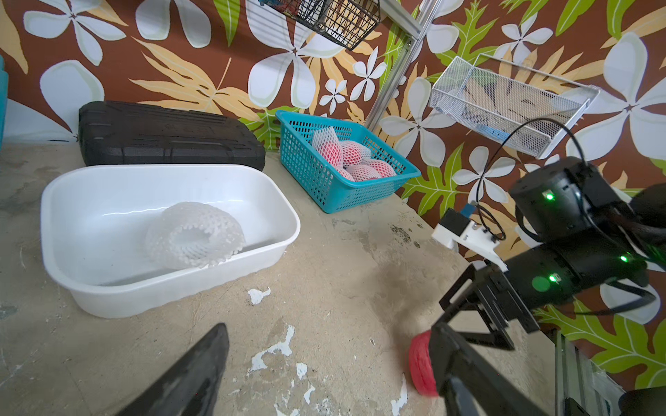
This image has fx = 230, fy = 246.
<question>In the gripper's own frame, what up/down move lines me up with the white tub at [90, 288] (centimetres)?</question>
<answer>4.6cm down</answer>
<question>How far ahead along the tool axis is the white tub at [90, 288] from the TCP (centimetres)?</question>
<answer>about 7.0cm</answer>
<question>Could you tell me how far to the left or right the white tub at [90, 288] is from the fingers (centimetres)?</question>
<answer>18.4cm left</answer>
